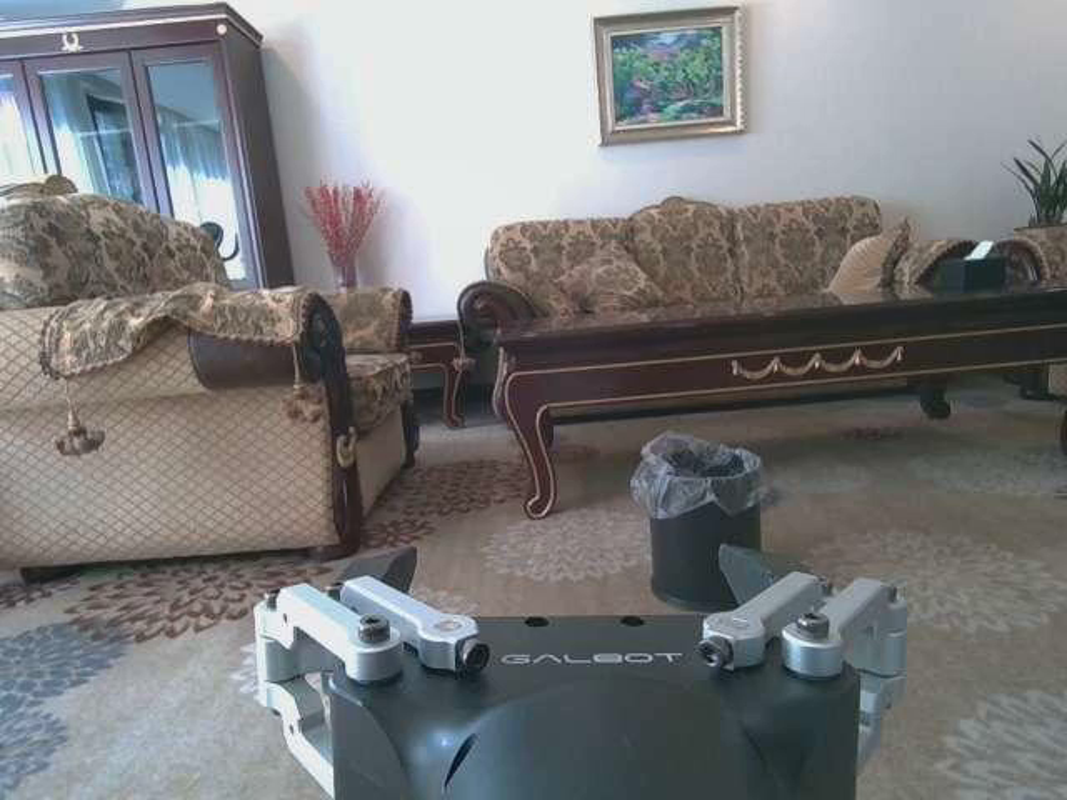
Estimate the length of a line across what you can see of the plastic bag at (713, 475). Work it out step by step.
Actual span ~ 23.9 cm
Edge pixels: (634, 475), (761, 475)
Apparent span = 761 - 634 = 127 px
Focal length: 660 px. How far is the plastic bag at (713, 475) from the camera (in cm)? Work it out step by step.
Depth = focal length * actual span / apparent span = 660 * 23.9 / 127 = 124.2 cm
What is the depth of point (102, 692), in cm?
113.7
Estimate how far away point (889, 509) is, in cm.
165.6
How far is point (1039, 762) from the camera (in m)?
0.806
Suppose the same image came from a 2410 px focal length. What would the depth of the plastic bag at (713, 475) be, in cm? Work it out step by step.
Depth = focal length * actual span / apparent span = 2410 * 23.9 / 127 = 453.5 cm
